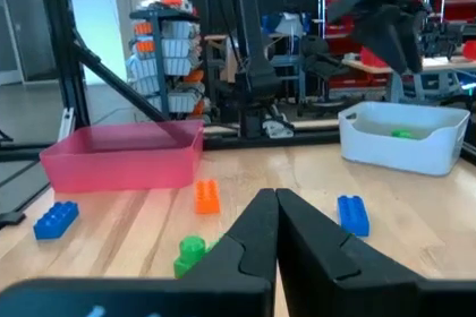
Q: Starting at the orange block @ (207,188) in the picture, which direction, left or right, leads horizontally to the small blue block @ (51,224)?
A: Left.
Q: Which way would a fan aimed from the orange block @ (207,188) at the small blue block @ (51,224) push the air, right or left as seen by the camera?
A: Left.
